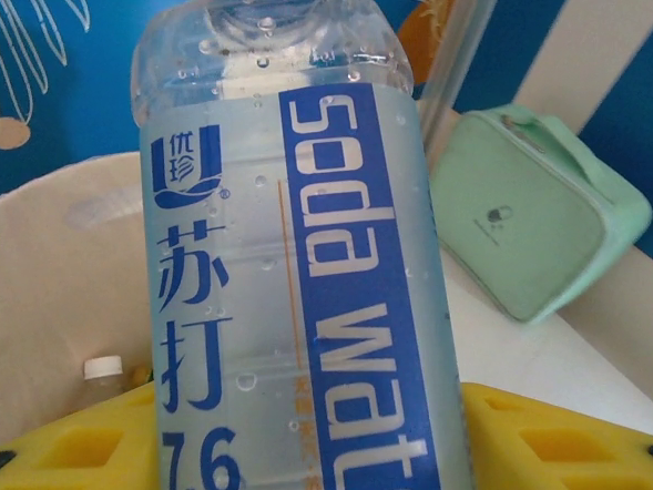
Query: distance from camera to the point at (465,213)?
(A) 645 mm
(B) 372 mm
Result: (A)
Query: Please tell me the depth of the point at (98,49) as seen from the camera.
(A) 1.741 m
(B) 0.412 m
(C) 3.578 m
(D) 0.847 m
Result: (B)
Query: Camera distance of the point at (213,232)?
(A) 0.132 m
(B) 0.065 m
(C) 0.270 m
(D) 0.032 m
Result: (B)
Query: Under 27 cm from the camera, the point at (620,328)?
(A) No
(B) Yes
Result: (A)
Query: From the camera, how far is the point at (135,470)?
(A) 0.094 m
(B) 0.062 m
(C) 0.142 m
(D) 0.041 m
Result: (B)
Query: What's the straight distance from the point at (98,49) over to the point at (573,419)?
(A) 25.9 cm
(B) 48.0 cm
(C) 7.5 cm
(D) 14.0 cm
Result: (B)
